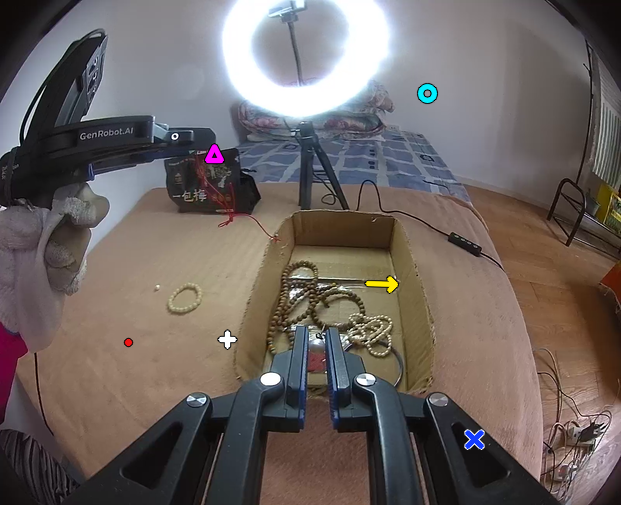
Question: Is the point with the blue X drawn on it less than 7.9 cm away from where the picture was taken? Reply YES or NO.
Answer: YES

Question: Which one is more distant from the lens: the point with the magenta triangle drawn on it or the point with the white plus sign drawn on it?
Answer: The point with the magenta triangle drawn on it

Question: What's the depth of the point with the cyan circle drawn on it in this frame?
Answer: 106.9 cm

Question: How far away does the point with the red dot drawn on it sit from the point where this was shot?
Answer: 26.4 cm

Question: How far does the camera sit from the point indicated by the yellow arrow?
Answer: 31.4 cm

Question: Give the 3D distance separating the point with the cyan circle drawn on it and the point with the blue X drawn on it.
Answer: 169.6 cm

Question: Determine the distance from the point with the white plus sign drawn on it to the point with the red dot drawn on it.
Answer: 16.9 cm

